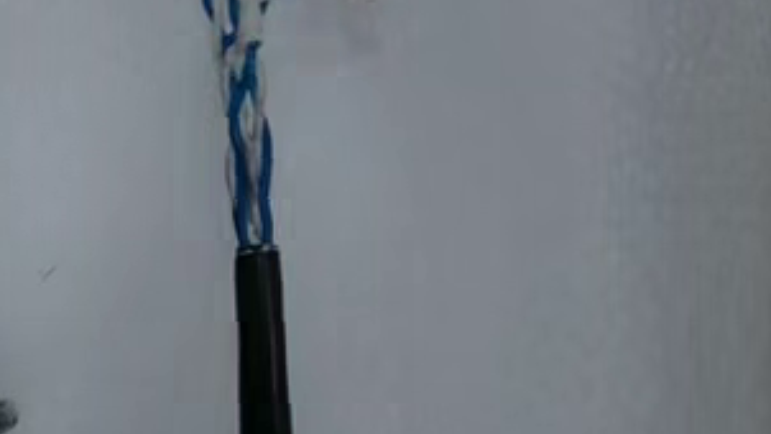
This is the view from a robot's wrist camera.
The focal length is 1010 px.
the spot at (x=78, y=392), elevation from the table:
0.000 m
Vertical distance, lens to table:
0.159 m
